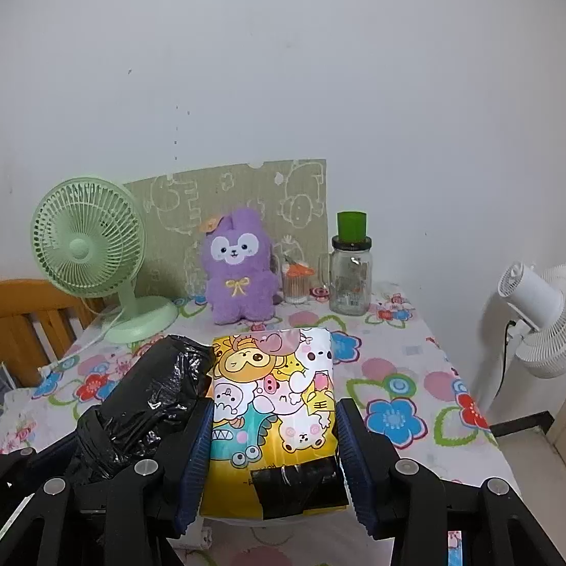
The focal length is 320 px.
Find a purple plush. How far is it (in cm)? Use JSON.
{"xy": [242, 286], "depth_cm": 56.2}
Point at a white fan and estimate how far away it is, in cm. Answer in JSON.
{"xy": [547, 314], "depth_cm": 50.5}
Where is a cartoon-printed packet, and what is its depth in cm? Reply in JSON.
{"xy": [273, 467], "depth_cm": 9.7}
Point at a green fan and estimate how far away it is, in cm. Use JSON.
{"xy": [88, 228], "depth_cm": 41.0}
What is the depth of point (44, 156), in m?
0.52
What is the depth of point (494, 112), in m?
0.46
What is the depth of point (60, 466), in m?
0.10
